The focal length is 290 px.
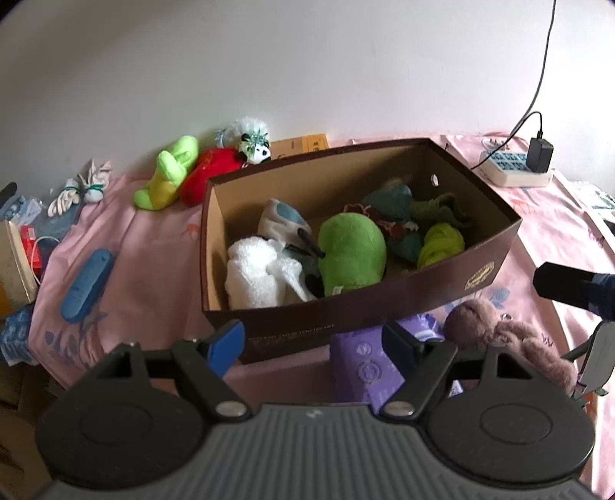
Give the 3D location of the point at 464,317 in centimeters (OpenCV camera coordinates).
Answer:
(13.7, 5.8, 23.8)

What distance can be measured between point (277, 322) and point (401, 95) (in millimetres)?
565

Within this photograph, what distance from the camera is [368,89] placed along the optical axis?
0.534 meters

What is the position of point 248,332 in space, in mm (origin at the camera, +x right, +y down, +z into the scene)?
(-57, 63, 225)

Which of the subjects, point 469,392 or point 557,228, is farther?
point 557,228

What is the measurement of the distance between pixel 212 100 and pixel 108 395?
61.5cm

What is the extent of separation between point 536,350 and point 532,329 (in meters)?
0.032

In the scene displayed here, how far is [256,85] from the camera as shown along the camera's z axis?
20.00 inches

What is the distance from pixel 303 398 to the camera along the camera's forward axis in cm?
25.3

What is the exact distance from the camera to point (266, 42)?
1.455 ft

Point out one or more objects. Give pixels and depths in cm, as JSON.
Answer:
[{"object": "small white plush", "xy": [94, 194], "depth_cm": 53.3}, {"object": "white towel", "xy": [253, 277], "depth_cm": 25.4}, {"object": "mauve plush", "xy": [511, 339], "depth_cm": 20.1}, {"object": "purple pack", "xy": [365, 369], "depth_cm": 21.0}, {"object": "open brown cardboard box", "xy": [384, 307], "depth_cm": 23.2}, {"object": "panda toy", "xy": [255, 148], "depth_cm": 52.4}]

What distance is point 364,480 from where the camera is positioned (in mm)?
39

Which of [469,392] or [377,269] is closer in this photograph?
[469,392]

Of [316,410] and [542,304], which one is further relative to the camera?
[542,304]

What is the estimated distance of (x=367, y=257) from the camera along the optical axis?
0.291 m

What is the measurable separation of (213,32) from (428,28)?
17.30 inches

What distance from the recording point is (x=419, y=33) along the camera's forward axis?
43.6 cm

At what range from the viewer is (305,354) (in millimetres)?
283
